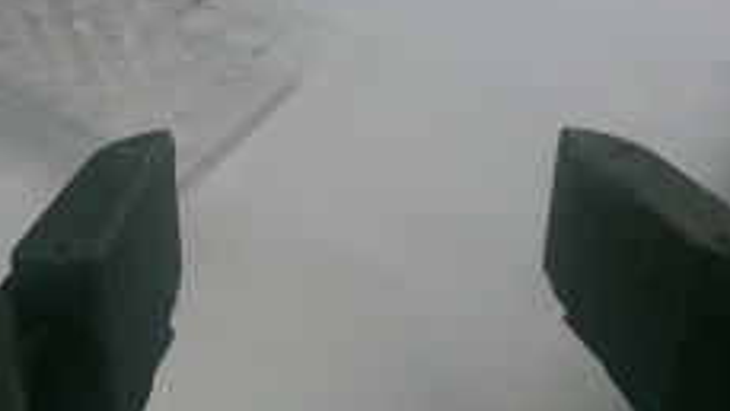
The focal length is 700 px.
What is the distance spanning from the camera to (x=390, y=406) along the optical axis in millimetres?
207

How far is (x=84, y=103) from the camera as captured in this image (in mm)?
287

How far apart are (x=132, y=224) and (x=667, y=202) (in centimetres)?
6.3

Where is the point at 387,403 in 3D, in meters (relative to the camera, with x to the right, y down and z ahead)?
(0.006, 0.059, 0.209)

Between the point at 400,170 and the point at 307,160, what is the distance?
37 millimetres

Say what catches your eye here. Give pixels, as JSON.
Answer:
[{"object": "clear rack", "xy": [167, 14]}]

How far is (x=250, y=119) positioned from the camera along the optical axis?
28.7 cm

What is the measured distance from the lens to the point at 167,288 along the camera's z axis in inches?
3.64

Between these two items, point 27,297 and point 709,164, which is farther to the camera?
point 709,164

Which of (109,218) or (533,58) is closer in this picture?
(109,218)

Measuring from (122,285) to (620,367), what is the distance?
0.204ft

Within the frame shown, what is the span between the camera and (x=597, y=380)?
0.211 m

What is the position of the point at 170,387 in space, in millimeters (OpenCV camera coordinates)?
(-61, 56, 213)

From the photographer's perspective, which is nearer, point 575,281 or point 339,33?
point 575,281

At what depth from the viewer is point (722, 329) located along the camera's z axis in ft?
0.257

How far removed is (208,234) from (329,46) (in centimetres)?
12.1

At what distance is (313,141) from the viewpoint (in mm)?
284

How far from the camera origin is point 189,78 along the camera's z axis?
26.2 cm
